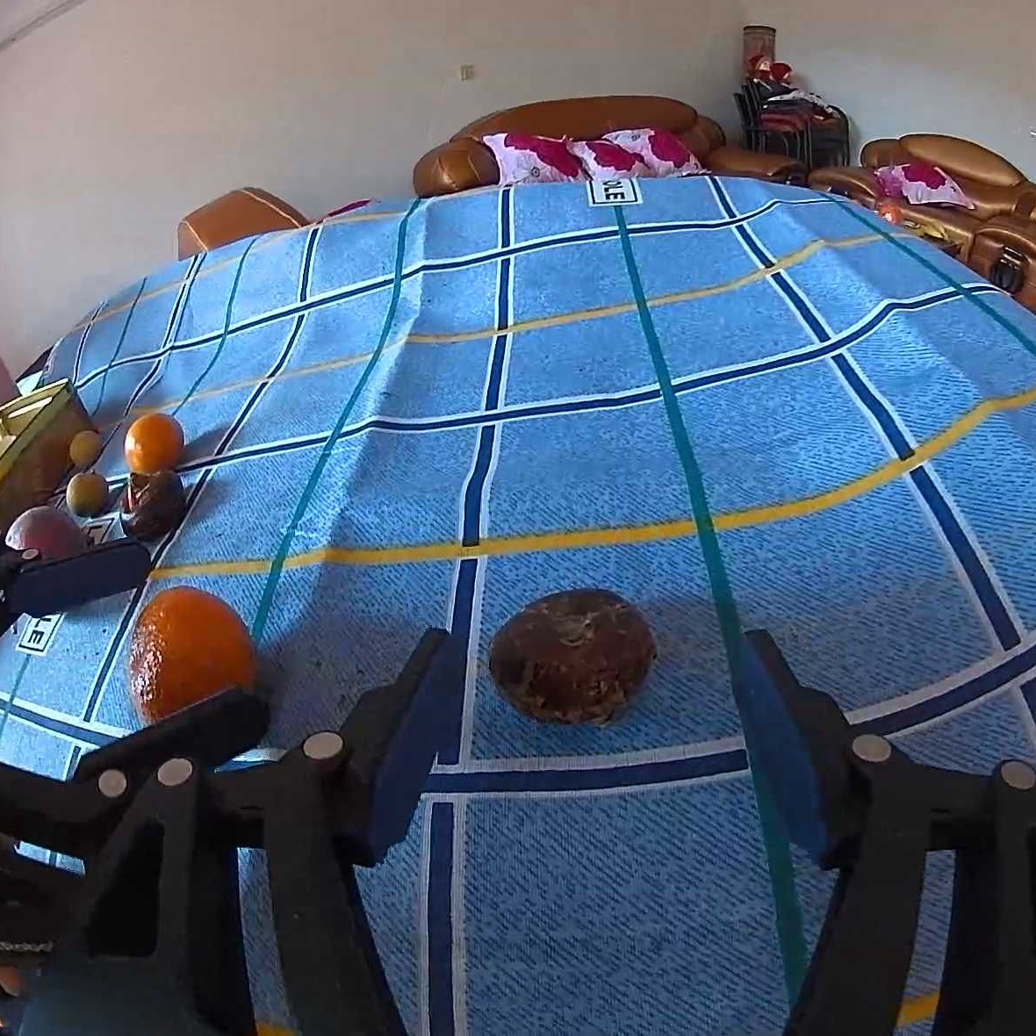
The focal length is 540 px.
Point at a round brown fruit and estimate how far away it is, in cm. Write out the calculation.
Pixel: (574, 657)
Opposite edges: (490, 656), (654, 656)
Size in the image = 654 - 490 = 164 px
Physical size ≈ 3.8 cm
Depth = focal length × physical size / size in the image = 540 × 3.8 / 164 = 12.5 cm
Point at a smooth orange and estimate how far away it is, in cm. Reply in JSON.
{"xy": [189, 649], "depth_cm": 11.1}
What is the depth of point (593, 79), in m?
2.50
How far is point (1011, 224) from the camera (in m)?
2.01
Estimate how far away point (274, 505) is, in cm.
20.2
